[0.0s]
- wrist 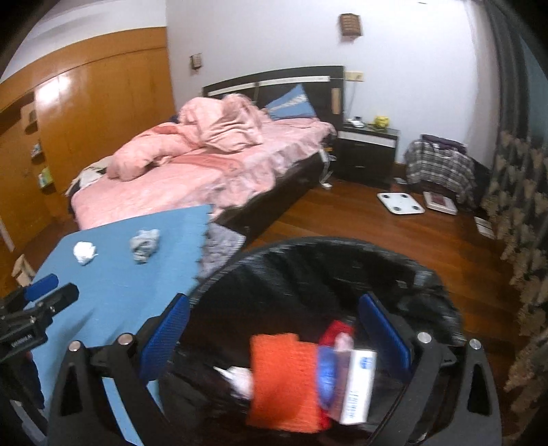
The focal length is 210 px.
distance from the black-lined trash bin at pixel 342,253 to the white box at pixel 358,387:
0.195 m.
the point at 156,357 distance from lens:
0.065 m.
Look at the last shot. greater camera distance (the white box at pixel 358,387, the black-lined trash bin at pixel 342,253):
The black-lined trash bin.
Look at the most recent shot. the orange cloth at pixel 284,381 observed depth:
0.234 m.
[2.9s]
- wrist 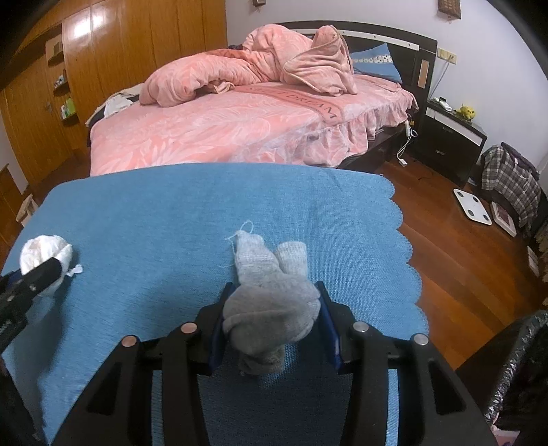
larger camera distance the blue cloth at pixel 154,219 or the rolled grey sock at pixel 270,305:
The blue cloth.
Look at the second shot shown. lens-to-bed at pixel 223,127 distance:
0.443 m.
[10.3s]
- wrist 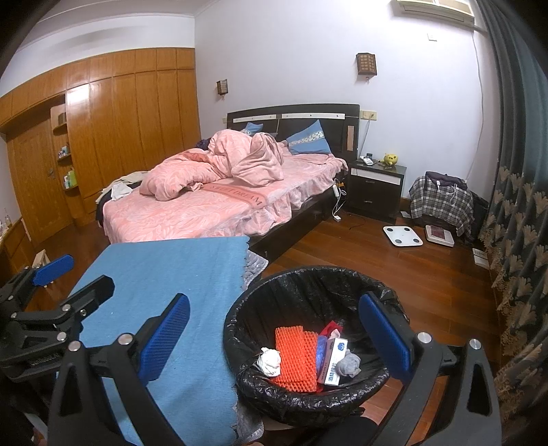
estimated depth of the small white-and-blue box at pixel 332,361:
0.357 m.
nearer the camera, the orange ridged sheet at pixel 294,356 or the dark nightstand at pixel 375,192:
The orange ridged sheet.
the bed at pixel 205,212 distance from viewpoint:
0.986 m.
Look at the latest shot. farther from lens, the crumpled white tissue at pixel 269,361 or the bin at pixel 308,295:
The bin.
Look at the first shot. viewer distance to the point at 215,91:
2.247 m.
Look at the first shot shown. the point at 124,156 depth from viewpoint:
0.858 m.
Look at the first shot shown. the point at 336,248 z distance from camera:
0.303 m.
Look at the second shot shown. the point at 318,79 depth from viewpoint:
0.622 m.
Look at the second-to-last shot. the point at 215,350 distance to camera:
0.068 m.
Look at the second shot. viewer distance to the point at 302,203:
0.176 m.
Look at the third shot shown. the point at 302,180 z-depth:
1.434 m.
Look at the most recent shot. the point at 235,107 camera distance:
2.689 m.
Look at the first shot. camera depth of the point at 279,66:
1.707 m.
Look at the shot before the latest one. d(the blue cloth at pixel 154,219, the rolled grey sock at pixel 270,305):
0.145 m.
